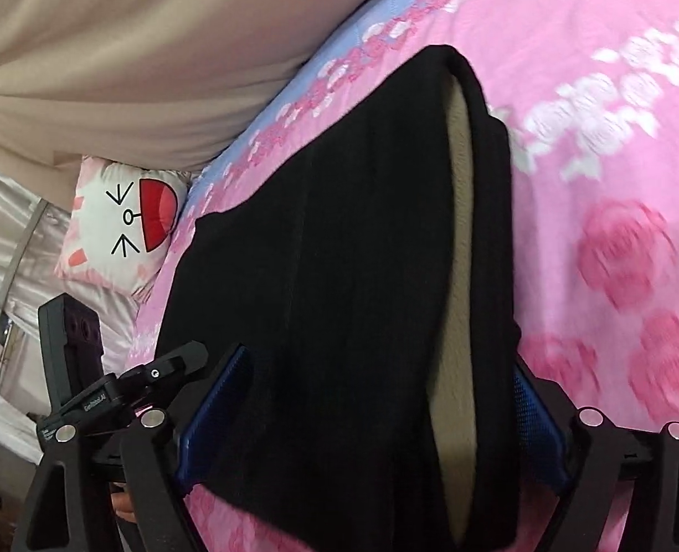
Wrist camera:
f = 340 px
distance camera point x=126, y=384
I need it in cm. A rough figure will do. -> Roughly 17 cm.
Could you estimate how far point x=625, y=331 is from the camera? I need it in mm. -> 76 mm from the camera.
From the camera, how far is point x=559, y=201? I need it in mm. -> Somewhere near 108 mm.
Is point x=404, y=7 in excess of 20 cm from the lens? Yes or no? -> yes
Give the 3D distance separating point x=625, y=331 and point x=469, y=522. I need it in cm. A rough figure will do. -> They're about 7 cm apart.
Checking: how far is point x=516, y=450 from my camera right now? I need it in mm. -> Somewhere near 82 mm.
